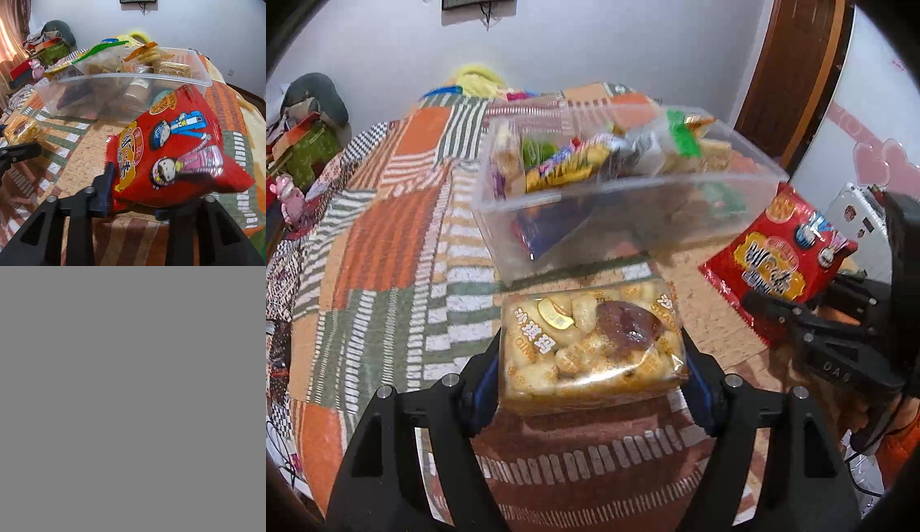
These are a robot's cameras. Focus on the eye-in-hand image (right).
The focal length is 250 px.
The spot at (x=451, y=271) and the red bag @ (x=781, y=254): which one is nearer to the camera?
the red bag @ (x=781, y=254)
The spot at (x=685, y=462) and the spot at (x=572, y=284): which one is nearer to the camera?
the spot at (x=685, y=462)
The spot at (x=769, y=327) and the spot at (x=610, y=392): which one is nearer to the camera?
the spot at (x=610, y=392)
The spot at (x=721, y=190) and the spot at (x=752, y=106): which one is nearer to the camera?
the spot at (x=721, y=190)
